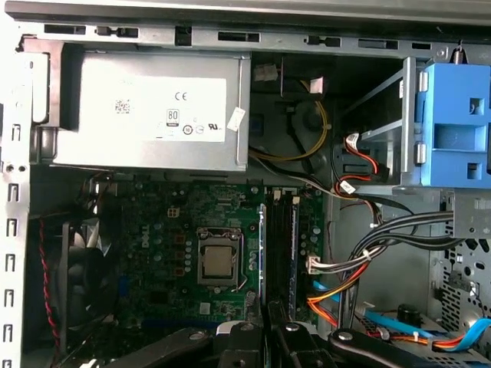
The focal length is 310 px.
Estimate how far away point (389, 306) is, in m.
0.372
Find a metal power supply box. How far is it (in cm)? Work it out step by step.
Pixel: (152, 110)
Opposite edges: (71, 107), (248, 112)
Span in pixels = √((248 − 71)² + (112 − 107)²) = 177 px
True span ≈ 11.8 cm
Depth = focal length × true span ÷ span in pixels = 310 × 11.8 ÷ 177 = 20.7 cm
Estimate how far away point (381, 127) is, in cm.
25.0
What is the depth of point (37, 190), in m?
0.198
